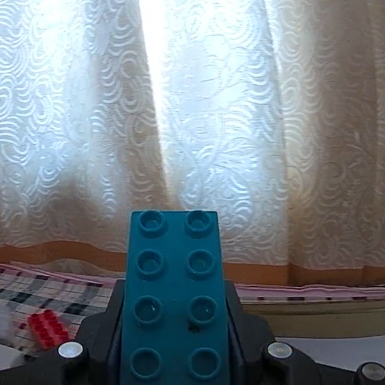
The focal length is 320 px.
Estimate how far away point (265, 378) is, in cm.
7.1
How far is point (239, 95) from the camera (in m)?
0.322
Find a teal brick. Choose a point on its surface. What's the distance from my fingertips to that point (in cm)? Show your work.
Where the fingertips would meet: at (174, 294), depth ≈ 12.9 cm
Teal brick: at (175, 300), depth ≈ 9.3 cm
Forward = object depth - fingertip depth = 9.3 - 12.9 = -3.6 cm
Right of the fingertips ≈ 0.0 cm
Down from the fingertips ≈ -0.8 cm
Total distance = sqrt(forward^2 + right^2 + down^2) = sqrt((-3.6)^2 + 0.0^2 + (-0.8)^2) = 3.7 cm
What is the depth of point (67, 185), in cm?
44.8
